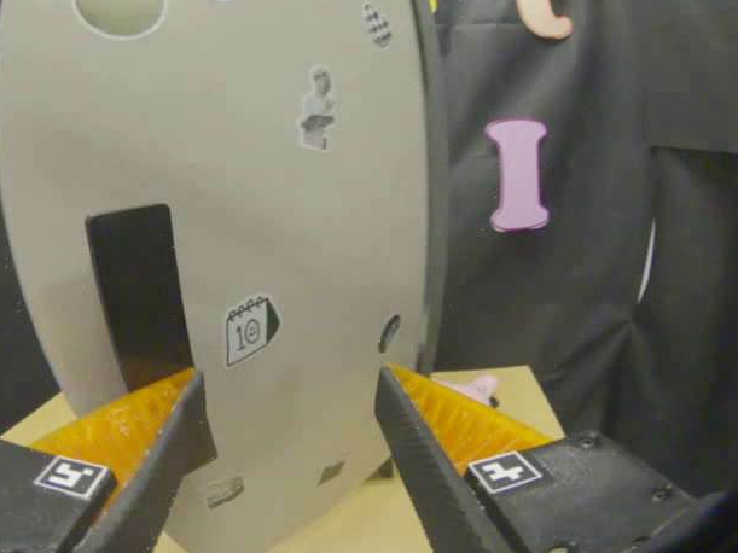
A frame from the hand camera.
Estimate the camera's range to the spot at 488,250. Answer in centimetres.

About 97.9 centimeters

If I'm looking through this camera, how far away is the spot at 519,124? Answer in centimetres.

About 85.0 centimeters

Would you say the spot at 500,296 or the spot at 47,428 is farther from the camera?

The spot at 500,296

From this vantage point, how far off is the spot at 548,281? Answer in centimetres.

About 100.7 centimeters

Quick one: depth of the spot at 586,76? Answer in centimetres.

About 78.5 centimeters

